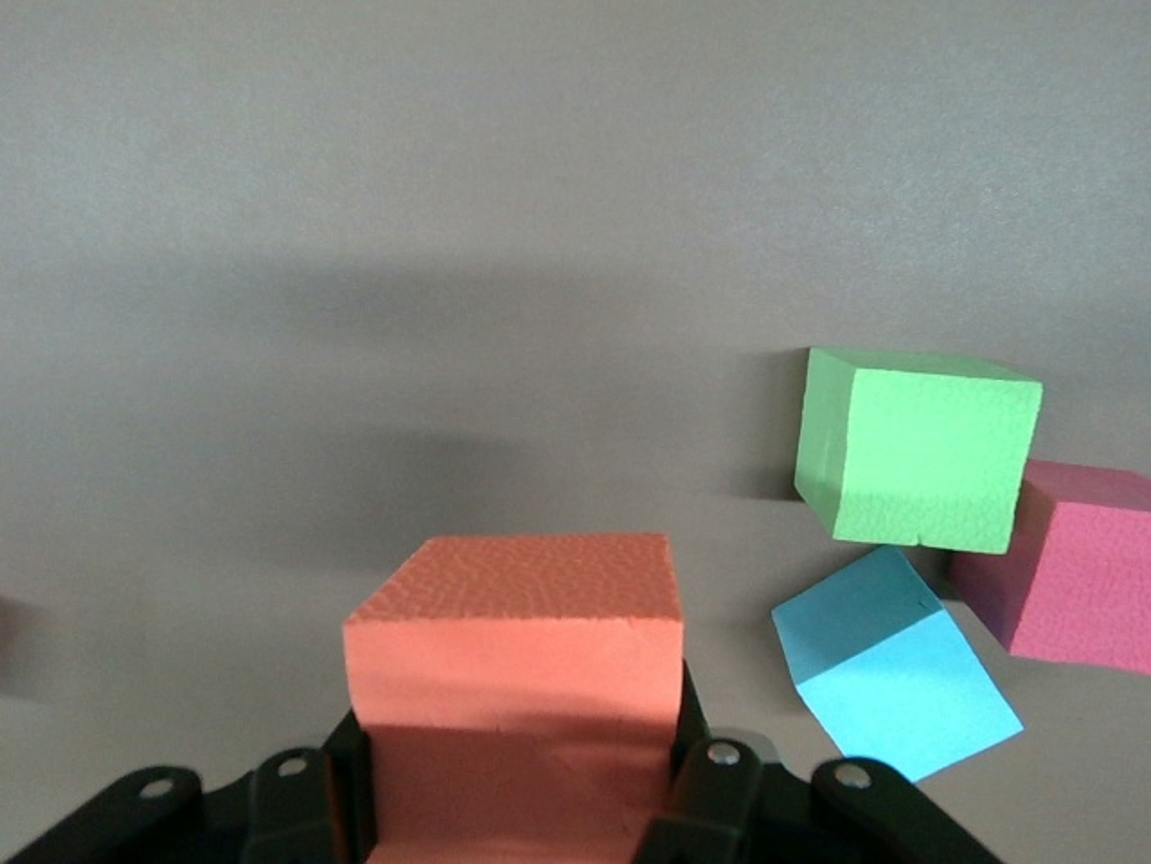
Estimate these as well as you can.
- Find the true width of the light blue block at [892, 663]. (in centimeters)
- About 6.2 centimeters
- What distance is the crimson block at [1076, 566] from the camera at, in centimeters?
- About 23.2 centimeters
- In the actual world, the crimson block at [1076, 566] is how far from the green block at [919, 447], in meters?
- About 0.068 meters
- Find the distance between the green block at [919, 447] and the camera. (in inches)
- About 9.0 inches
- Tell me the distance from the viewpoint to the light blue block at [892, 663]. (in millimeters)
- About 252 millimeters
